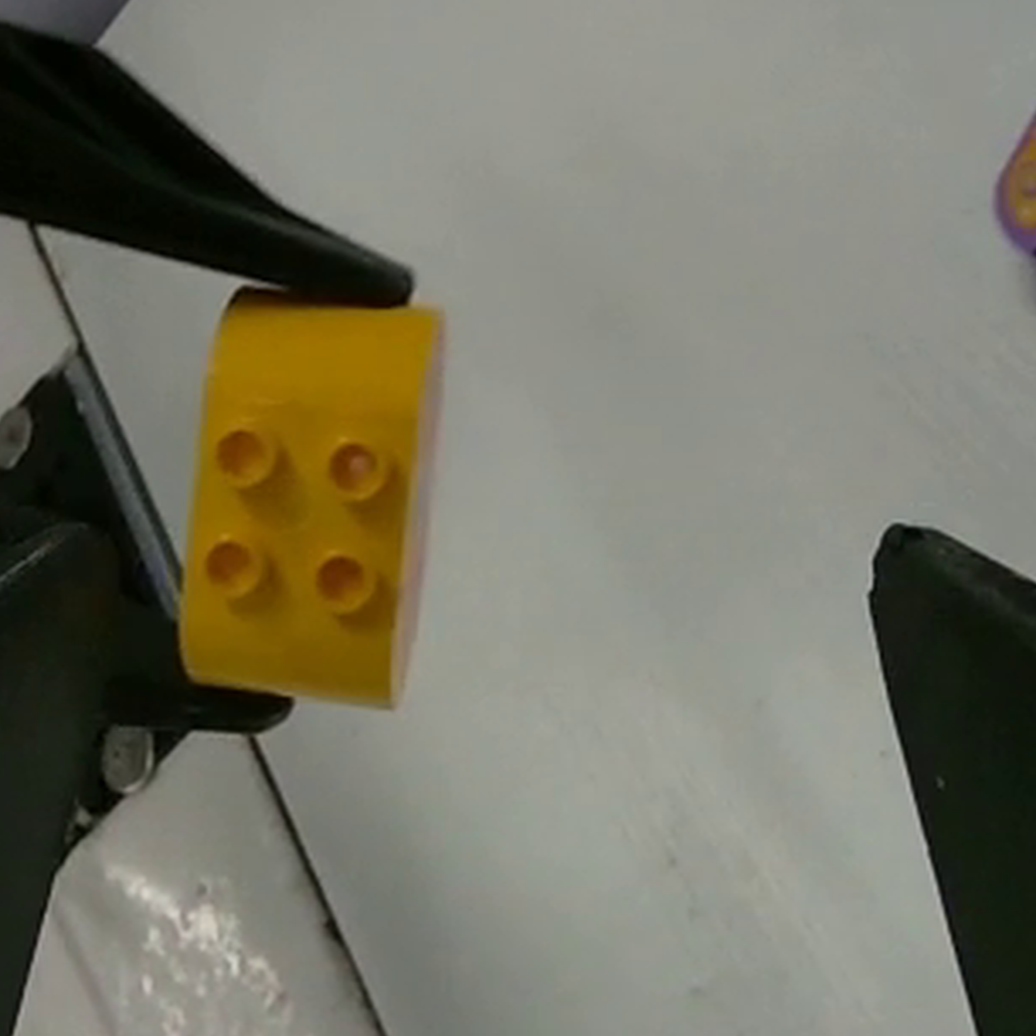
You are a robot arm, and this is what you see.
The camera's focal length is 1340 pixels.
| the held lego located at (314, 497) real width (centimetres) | 3.3 |
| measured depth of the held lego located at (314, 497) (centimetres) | 19.2 |
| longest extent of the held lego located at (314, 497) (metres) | 0.057 |
